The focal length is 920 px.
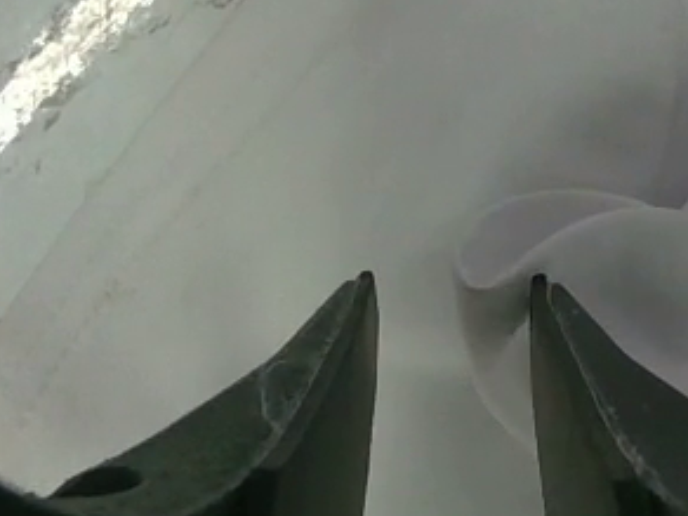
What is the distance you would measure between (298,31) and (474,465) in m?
0.095

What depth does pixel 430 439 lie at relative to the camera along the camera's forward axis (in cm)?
19.3

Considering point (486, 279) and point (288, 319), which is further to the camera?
point (288, 319)

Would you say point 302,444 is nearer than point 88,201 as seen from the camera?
Yes

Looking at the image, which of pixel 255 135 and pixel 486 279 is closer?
pixel 486 279

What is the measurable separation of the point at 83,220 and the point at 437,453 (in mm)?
85

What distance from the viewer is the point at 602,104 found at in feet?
0.525

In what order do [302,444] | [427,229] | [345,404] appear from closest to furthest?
[302,444] → [345,404] → [427,229]

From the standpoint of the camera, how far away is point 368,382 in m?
0.135

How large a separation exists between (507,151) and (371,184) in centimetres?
2.8

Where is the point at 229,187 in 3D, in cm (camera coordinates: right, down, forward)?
(-2.2, -1.4, 18.4)

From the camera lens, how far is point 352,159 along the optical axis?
0.584ft

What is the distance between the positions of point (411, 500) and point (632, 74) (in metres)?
0.098

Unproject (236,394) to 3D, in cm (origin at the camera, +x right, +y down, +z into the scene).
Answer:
(-1.1, 1.4, 10.2)

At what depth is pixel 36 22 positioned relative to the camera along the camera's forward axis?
0.594 feet

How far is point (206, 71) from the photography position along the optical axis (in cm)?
17.8

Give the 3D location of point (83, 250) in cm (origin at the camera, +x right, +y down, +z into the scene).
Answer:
(-5.0, -0.2, 18.7)

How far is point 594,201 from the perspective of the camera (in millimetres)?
151

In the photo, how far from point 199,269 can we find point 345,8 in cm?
6.0

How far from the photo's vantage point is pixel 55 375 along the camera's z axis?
19.1cm

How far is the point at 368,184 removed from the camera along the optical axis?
0.178m

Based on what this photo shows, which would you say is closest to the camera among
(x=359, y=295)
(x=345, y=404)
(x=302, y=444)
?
(x=302, y=444)

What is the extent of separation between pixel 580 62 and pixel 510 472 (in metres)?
0.087
